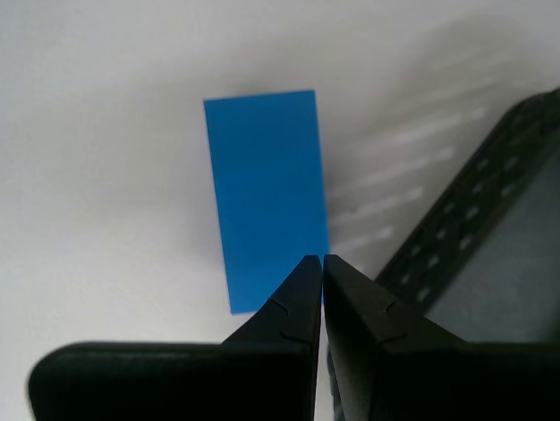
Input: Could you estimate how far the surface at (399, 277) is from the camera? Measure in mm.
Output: 165 millimetres.
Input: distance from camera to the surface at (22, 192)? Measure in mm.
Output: 156 millimetres.
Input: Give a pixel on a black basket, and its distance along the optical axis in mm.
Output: (467, 236), 150 millimetres
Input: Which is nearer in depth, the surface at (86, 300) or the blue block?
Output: The blue block.
